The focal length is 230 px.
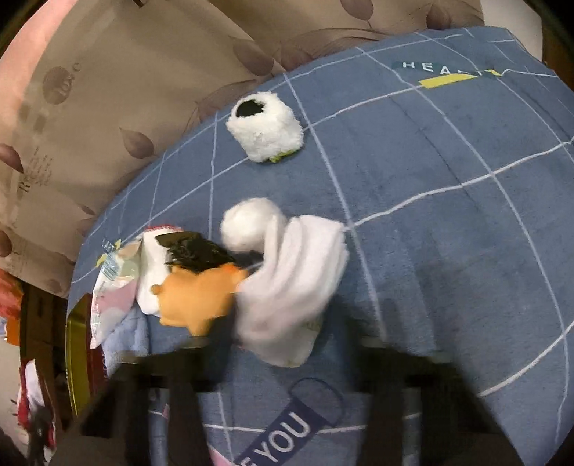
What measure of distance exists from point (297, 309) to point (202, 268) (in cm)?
7.9

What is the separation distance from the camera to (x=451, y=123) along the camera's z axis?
141 mm

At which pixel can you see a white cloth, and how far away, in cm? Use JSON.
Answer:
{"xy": [297, 282], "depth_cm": 10.3}

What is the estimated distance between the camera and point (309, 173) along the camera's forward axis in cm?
18.4

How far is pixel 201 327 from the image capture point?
0.126 metres

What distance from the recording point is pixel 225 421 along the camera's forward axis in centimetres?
12.3

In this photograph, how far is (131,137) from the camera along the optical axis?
32.1cm

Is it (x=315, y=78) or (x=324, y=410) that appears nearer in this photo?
(x=324, y=410)

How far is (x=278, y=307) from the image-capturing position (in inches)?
3.97

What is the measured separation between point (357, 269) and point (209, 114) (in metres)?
0.349

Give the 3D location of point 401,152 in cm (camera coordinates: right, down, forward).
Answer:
(8.9, -6.4, 15.3)

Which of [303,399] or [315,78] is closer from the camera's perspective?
[303,399]

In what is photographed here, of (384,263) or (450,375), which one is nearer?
(450,375)

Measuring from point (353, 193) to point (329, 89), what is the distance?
155 mm

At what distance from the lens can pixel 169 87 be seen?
0.892 feet

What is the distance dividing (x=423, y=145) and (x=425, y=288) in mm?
111

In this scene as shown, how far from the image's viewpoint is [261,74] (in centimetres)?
28.8

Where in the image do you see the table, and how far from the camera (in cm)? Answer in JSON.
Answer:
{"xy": [451, 231], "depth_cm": 11.4}

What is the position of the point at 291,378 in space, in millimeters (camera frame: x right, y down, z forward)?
(3, 91, 122)
